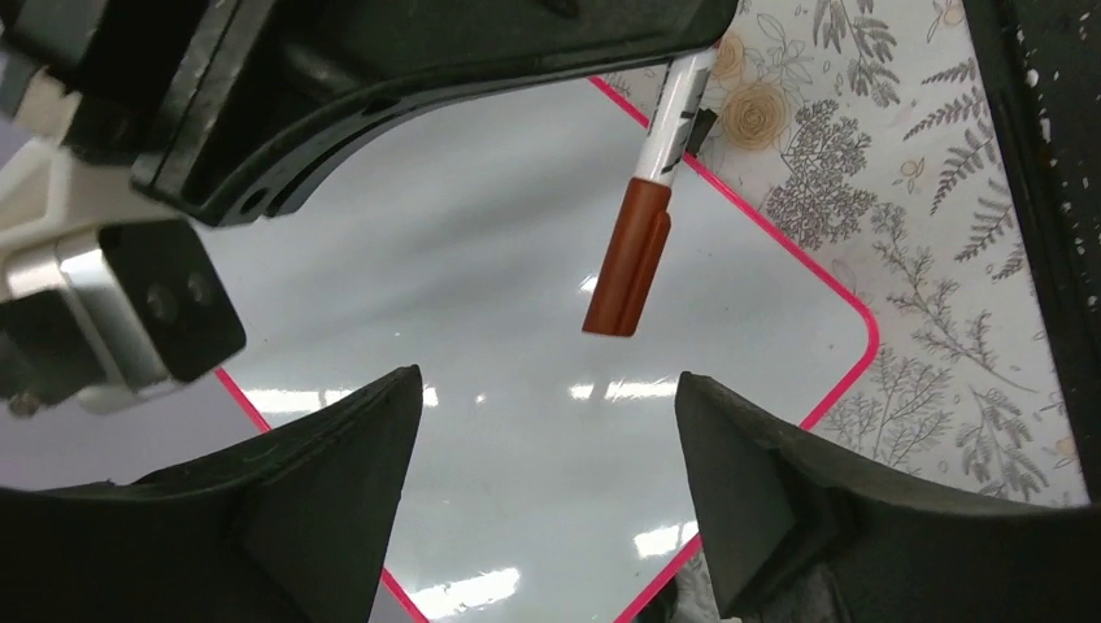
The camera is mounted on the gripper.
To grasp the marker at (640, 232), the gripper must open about one centimetre.
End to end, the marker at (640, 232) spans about seven centimetres.
